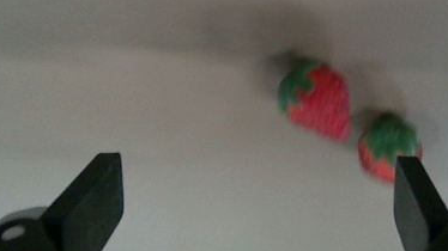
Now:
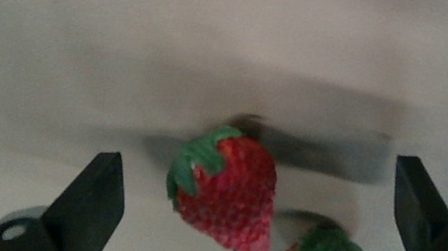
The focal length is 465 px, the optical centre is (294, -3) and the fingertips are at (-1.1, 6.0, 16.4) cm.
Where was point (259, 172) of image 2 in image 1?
[339, 87]
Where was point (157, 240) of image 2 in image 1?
[275, 142]
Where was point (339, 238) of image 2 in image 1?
[396, 120]
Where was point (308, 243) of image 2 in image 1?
[375, 127]
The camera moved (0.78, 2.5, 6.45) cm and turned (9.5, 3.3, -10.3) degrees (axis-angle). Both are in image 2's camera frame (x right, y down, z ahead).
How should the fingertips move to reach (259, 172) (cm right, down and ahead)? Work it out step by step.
In image 1: (339, 87)
Lens distortion: small
With the camera's turn undone = (339, 87) rotated by (-9.5, -3.3, 10.3) degrees = (289, 174)
Parallax in x = 289 - 259 = 30 px
Pixels from centre = 289 - 294 = -5 px
Depth = (focal length * move right - pixels from centre * move ahead) / parallax = (465 * 0.78 - (-5) * 6.45) / 30 = (362.7 - (-32.25)) / 30 = 394.95 / 30 = 13.2 cm
Right of the camera = (x - centre x) * depth / focal length = (259 - 294) * 13.2 / 465 = -1.0 cm
Down from the camera = (y - centre y) * depth / focal length = (172 - (-3)) * 13.2 / 465 = 5.0 cm
Offset = (right, down, depth) - fingertips = (-1.0, 5.0, 13.2) - (-1.1, 6.0, 16.4) = (0.1, -1.0, -3.2) cm
Is that point where the fingertips would close? maybe
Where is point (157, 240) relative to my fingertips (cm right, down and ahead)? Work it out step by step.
In image 1: (275, 142)
Lens distortion: small
With the camera's turn undone = (275, 142) rotated by (-9.5, -3.3, 10.3) degrees = (211, 224)
Parallax in x = 211 - 157 = 54 px
Pixels from centre = 211 - 294 = -83 px
Depth = (focal length * move right - pixels from centre * move ahead) / parallax = (465 * 0.78 - (-83) * 6.45) / 54 = (362.7 - (-535.35)) / 54 = 898.05 / 54 = 16.6 cm
Right of the camera = (x - centre x) * depth / focal length = (157 - 294) * 16.6 / 465 = -4.9 cm
Down from the camera = (y - centre y) * depth / focal length = (240 - (-3)) * 16.6 / 465 = 8.7 cm
Offset = (right, down, depth) - fingertips = (-4.9, 8.7, 16.6) - (-1.1, 6.0, 16.4) = (-3.8, 2.7, 0.2) cm
Is that point where the fingertips would close? no
